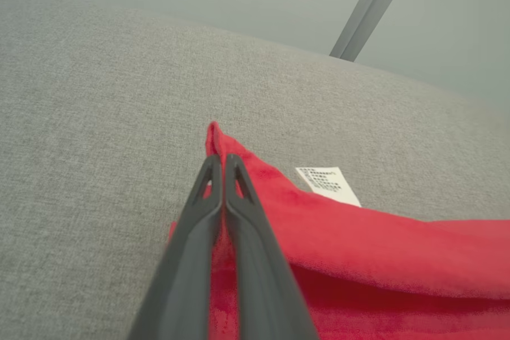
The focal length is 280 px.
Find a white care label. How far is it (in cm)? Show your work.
Pixel: (327, 185)
Edges: (295, 168), (352, 189)
Size in the image = sqrt((352 - 295)^2 + (189 - 168)^2) = 61 px
Actual size: about 4.2 cm
Depth = focal length * actual size / size in the image = 280 * 4.2 / 61 = 19.3 cm
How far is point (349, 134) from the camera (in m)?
0.237
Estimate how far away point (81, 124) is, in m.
0.182
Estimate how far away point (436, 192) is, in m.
0.212
